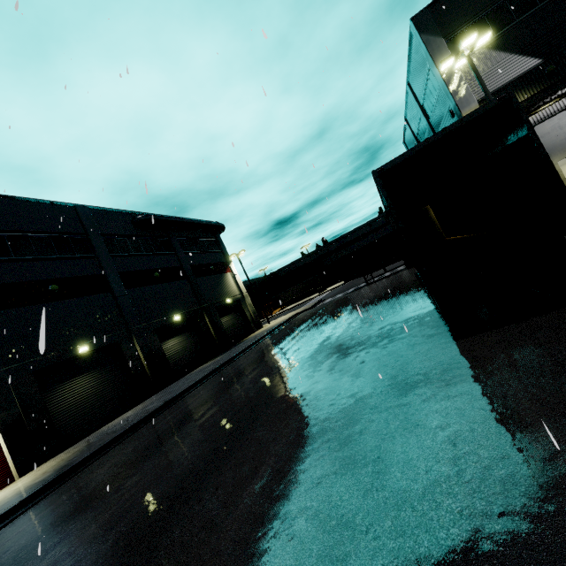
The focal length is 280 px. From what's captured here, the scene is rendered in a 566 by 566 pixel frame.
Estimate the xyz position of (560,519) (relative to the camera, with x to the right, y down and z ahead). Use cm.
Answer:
(207, 177, 212)

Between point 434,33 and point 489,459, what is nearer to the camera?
point 489,459

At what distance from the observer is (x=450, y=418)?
3.74 m

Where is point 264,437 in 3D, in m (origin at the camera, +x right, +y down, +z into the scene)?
(-0.37, 3.15, 5.79)

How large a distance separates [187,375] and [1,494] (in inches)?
458

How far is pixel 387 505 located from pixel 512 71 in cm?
2426

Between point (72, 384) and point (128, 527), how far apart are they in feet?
48.7

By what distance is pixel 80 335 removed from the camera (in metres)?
17.3

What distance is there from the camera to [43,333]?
1367 mm

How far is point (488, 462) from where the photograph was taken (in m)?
2.86

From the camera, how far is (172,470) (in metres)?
6.38

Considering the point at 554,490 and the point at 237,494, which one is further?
the point at 237,494

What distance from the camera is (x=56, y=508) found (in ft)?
24.4

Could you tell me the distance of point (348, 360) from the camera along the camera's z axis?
809 cm

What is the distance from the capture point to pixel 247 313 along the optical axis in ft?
112

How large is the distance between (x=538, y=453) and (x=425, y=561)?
149 centimetres

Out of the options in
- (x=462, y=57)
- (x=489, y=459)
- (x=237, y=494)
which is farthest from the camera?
(x=462, y=57)

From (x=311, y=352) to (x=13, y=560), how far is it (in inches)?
354

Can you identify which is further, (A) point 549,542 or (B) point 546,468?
(B) point 546,468

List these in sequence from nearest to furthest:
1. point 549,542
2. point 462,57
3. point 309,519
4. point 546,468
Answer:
point 549,542 < point 546,468 < point 309,519 < point 462,57

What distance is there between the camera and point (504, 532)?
220 centimetres

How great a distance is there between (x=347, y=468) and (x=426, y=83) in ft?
90.8

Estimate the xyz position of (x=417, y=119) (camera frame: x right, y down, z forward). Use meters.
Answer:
(13.80, -16.69, 28.95)
